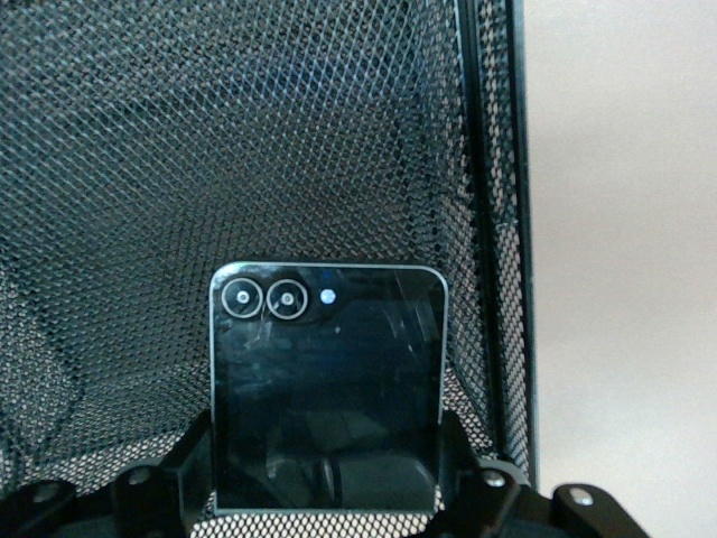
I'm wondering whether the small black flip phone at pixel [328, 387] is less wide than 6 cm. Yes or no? No
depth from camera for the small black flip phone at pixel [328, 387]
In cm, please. 13
